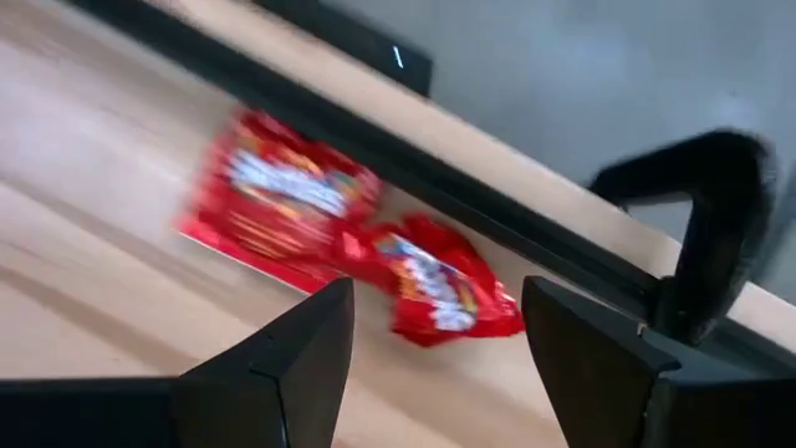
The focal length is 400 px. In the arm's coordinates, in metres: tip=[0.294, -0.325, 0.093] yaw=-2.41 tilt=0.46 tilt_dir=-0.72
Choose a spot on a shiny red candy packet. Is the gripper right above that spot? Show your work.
Shiny red candy packet: at (416, 259)
Where the gripper would land: (438, 280)
Gap right in the picture ≈ -0.009 m
Gap up in the picture ≈ 0.009 m
Picture right, in the arm's axes = (cos(yaw), sin(yaw)) = (cos(-2.41), sin(-2.41)) = (-0.744, -0.668)
Picture up, in the arm's axes = (-sin(yaw), cos(yaw)) = (0.668, -0.744)
Move = gap right · picture right + gap up · picture up = -0.009 · (-0.744, -0.668) + 0.009 · (0.668, -0.744) = (0.013, -0.001) m
Goal = tip + move = (0.294, -0.325) + (0.013, -0.001) = (0.307, -0.326) m
Length of the move = √(0.013² + (-0.001)²) = 0.013 m
Lined up (within 0.02 m)? 0.013 < 0.02, so yes
